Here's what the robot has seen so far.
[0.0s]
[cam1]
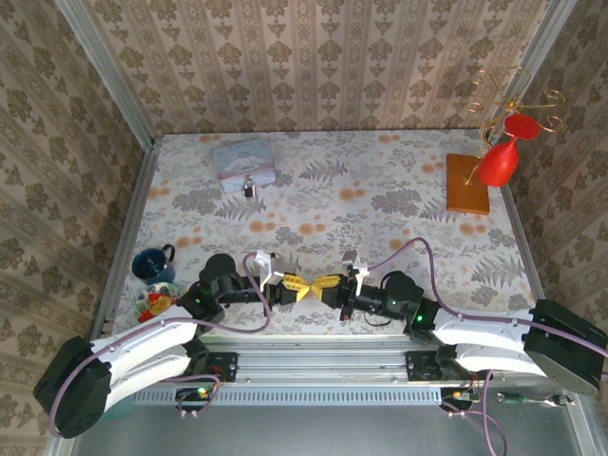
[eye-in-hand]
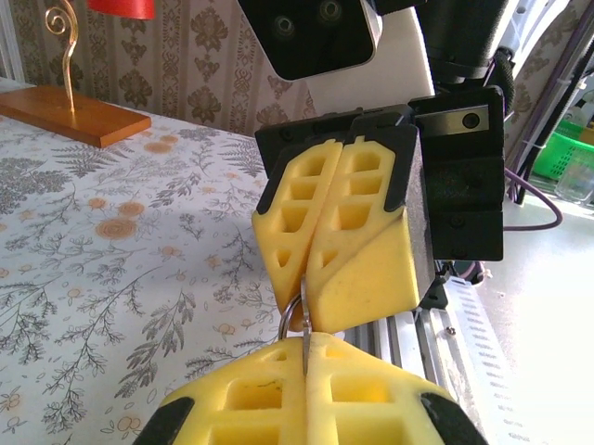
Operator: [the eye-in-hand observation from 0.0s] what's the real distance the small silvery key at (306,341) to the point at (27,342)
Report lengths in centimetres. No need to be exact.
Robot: roughly 28 cm
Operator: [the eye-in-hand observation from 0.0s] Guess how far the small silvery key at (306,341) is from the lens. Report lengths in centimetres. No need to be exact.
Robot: roughly 9 cm
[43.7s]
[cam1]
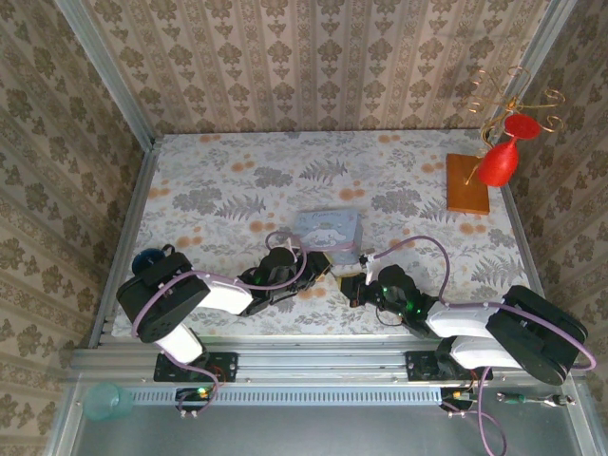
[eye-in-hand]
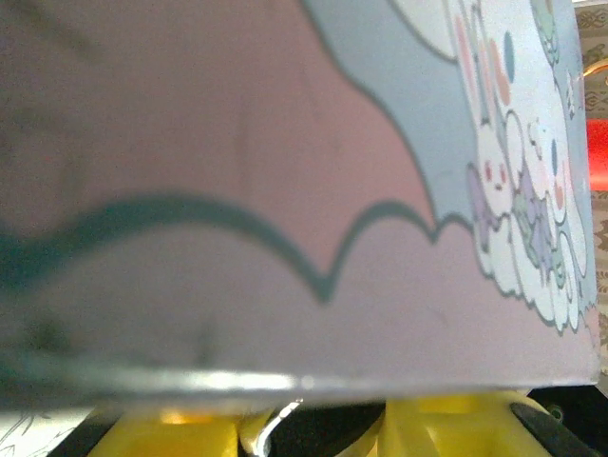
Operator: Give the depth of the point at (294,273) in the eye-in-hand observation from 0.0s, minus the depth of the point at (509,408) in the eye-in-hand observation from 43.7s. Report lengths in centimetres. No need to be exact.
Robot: 4 cm
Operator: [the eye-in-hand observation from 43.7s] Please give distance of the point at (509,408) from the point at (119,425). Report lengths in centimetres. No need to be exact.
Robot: roughly 6 cm
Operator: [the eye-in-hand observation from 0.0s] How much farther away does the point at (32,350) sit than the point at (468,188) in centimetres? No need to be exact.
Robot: roughly 12 cm
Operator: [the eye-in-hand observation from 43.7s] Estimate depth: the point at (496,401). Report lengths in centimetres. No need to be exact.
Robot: roughly 6 cm
